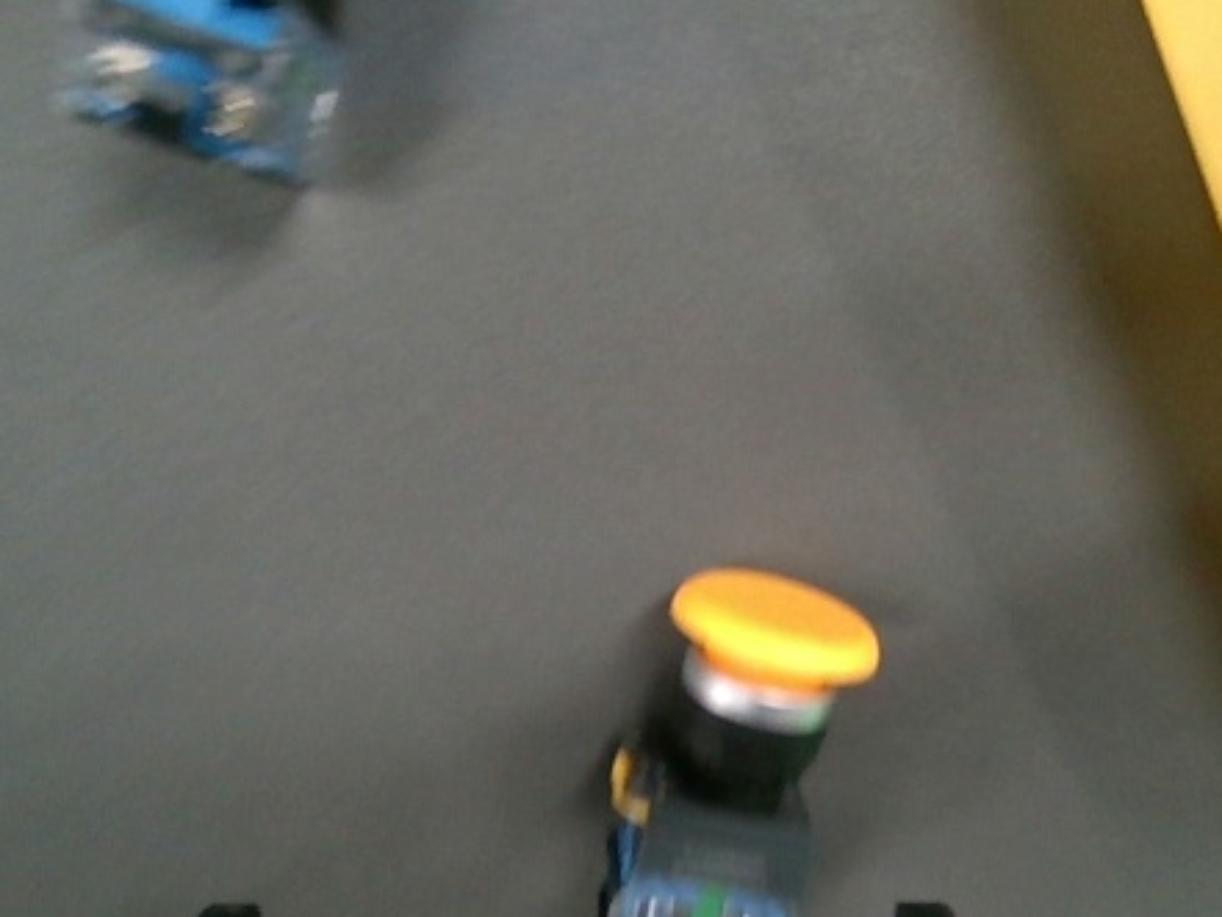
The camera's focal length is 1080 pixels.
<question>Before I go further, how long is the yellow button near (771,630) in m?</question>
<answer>0.039</answer>
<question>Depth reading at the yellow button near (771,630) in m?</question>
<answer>0.192</answer>
